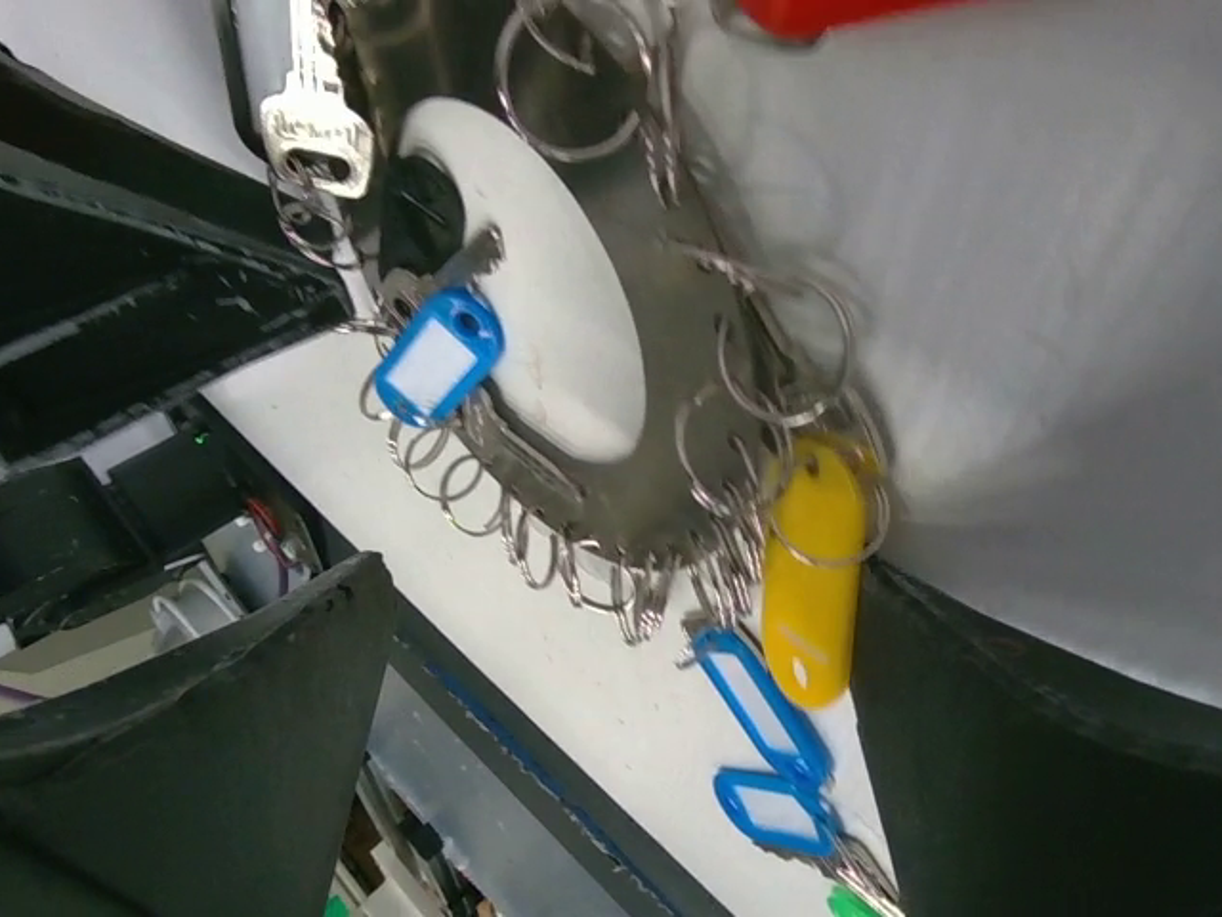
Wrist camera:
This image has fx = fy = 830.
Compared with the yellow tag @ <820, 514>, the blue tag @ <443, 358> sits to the left in the photo.
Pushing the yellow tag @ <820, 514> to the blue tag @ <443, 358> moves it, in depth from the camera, farther
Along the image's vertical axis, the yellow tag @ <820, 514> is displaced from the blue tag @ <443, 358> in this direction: down.
